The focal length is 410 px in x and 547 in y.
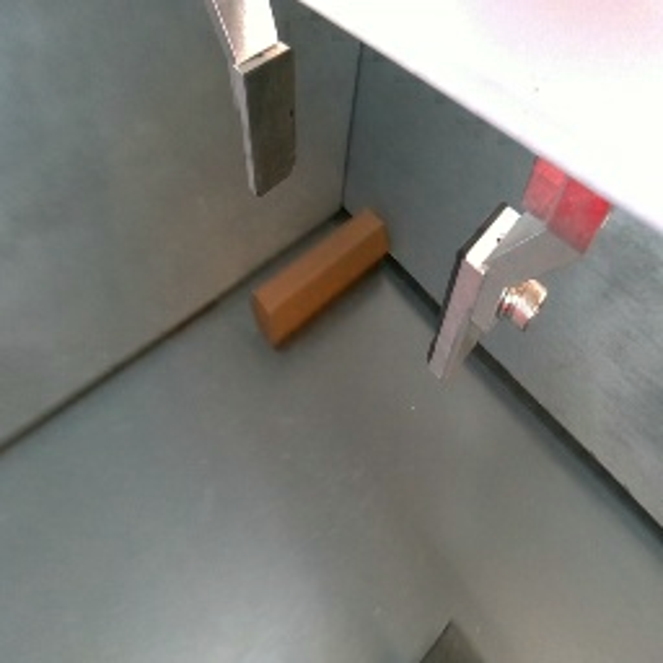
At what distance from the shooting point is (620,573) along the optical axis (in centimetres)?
20.8

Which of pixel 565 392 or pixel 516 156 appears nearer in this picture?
pixel 565 392

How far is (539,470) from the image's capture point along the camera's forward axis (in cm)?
23.4

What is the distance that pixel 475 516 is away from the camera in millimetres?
221

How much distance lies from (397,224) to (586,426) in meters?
0.156

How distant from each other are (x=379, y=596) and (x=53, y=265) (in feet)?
0.753

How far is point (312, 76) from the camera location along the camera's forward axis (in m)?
0.307

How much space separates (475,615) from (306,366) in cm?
14.1

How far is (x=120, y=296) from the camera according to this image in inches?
10.00

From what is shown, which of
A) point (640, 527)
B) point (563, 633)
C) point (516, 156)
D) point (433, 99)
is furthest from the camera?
point (433, 99)

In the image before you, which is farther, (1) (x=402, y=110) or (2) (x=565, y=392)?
(1) (x=402, y=110)

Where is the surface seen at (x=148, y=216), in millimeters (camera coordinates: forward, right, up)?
(259, -112, 57)

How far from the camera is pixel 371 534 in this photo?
0.708 feet

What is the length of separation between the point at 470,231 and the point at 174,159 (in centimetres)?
19.9

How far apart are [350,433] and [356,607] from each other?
0.236 ft

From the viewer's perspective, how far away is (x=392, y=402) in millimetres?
254

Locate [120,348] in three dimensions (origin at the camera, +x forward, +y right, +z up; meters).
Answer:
(0.256, -0.129, -0.007)

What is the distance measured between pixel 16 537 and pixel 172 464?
0.081 m

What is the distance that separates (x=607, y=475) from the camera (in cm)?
23.3

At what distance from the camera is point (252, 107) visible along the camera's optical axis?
0.145m

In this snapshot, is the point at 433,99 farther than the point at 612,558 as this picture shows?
Yes

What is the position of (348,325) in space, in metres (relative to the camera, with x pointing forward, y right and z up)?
(0.283, 0.017, 0.005)

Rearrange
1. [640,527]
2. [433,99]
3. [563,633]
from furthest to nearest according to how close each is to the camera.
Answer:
[433,99]
[640,527]
[563,633]
